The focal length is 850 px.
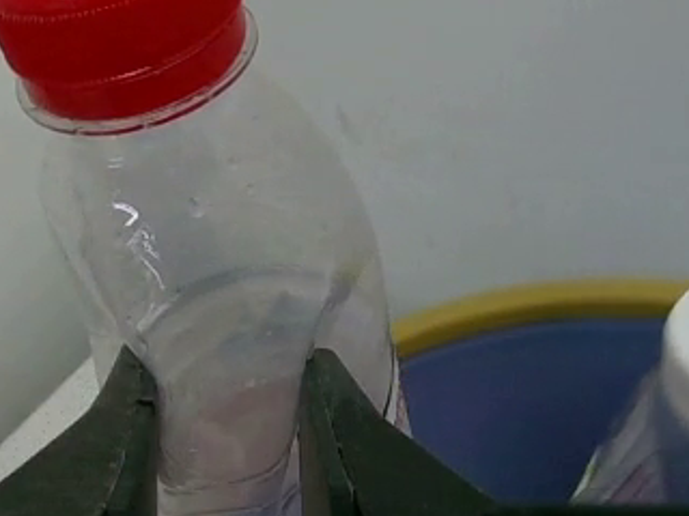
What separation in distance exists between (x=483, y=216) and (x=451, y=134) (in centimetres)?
5.6

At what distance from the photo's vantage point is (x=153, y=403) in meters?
0.114

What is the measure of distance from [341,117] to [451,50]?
0.110 metres

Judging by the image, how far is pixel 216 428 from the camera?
13.1cm

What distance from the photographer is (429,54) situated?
43.2 cm

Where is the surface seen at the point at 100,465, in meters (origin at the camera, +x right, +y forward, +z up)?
(-0.027, 0.090, -0.023)

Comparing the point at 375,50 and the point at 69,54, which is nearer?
the point at 69,54

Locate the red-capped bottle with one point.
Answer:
[194, 254]

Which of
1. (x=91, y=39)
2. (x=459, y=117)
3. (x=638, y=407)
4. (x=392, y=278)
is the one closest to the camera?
(x=91, y=39)

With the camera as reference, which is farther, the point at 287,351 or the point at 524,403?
the point at 524,403

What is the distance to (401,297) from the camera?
60.9 cm

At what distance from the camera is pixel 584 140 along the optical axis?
1.336ft

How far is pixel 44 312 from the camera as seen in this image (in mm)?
829

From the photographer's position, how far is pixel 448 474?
91mm

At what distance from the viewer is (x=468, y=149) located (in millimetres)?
463

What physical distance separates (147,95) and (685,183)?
33.1 cm

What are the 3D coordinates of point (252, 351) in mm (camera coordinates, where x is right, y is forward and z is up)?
(-14, 132, -15)

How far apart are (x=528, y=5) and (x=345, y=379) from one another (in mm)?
291
